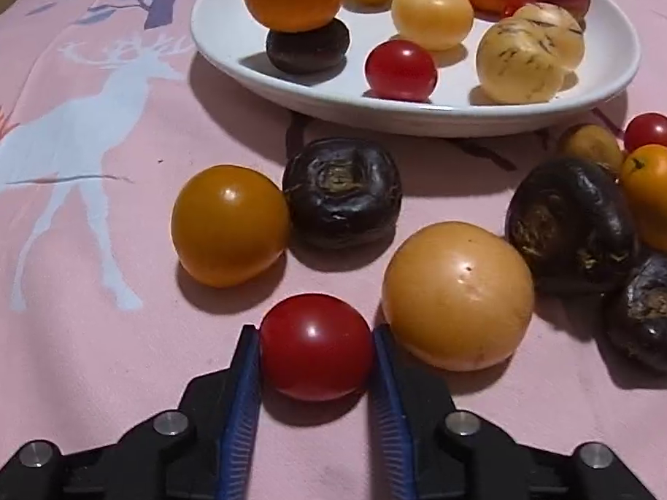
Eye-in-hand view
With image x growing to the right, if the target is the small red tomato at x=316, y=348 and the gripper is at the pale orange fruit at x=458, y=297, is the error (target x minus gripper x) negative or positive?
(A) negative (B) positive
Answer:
(A)
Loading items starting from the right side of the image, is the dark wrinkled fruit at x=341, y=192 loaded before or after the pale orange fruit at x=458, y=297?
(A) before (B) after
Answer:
(B)
